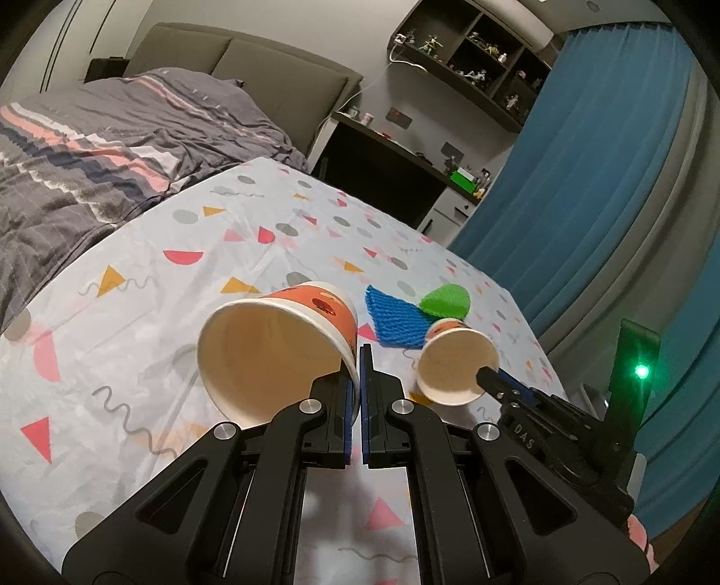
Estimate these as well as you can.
Operator: I need to know if the spot at (245, 410) is closer than 20 cm to the camera.
Robot: yes
Operator: what is distance between the spot at (534, 368) and the spot at (245, 410)
Robot: approximately 51.2 cm
Operator: What's the straight distance from the spot at (150, 136) over to the spot at (284, 61)?
Robot: approximately 114.1 cm
Operator: what is distance of the spot at (424, 106) to the camera
Robot: approximately 153.8 cm
